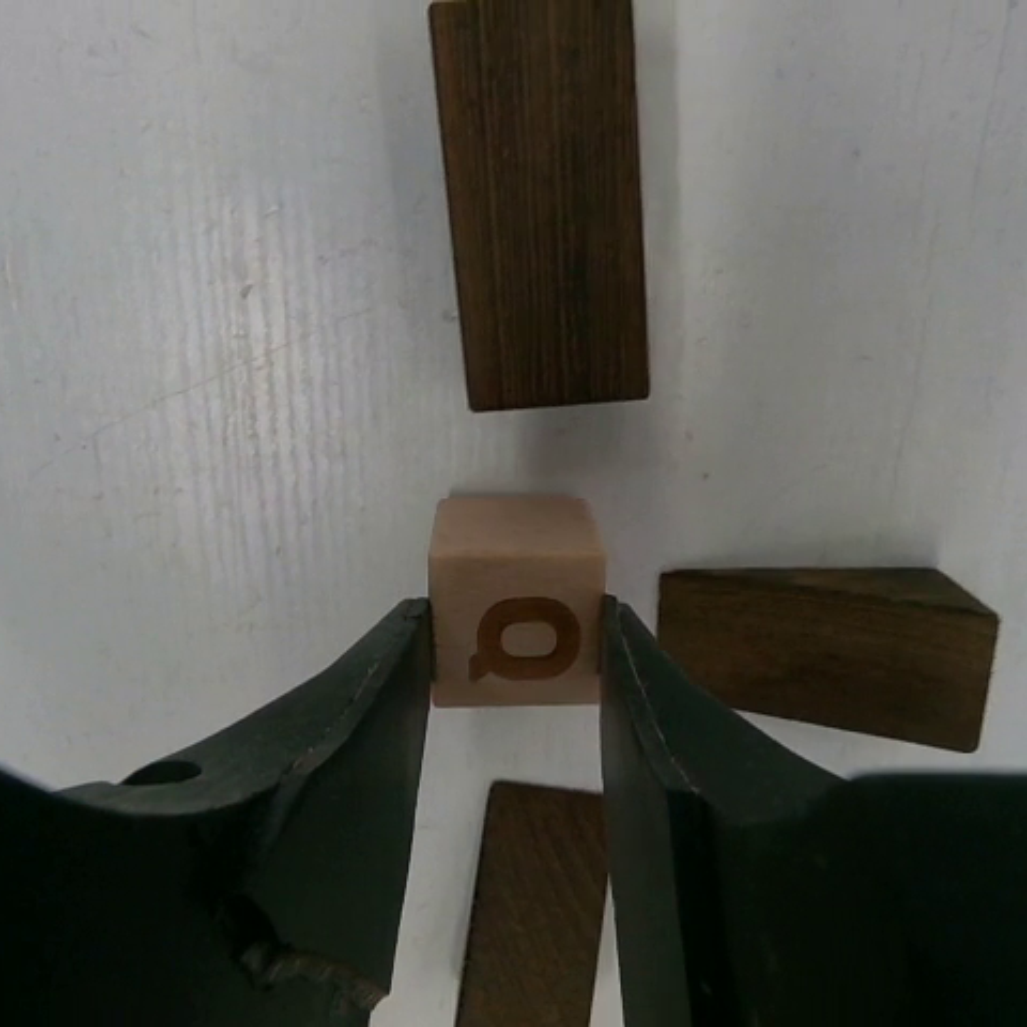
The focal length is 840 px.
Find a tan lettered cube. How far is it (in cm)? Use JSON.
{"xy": [516, 561], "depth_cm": 13.9}
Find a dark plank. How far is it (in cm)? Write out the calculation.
Location: (882, 653)
Opposite edges: (659, 606), (989, 669)
Size in pixels = √((989 − 659)² + (669 − 606)²) = 336 px
Real size ≈ 6.4 cm
Depth = focal length × real size ÷ size in pixels = 840 × 6.4 ÷ 336 = 16.0 cm
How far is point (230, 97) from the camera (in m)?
0.15
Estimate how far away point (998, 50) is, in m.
0.15
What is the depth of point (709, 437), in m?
0.17
